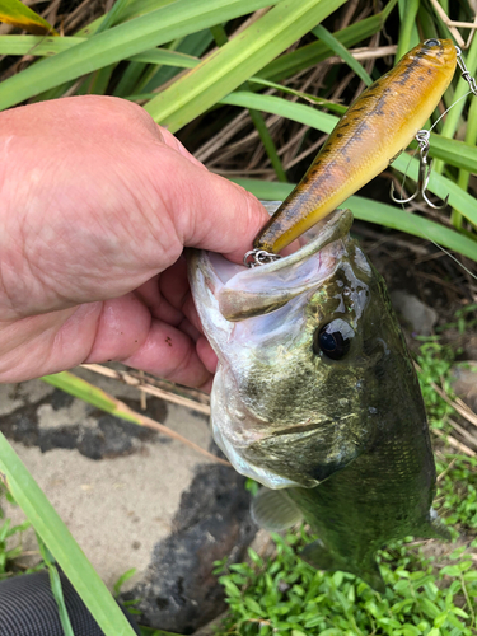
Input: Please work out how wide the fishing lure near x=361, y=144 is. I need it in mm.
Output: 22
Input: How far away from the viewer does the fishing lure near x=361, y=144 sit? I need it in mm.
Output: 208
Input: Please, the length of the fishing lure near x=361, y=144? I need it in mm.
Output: 105
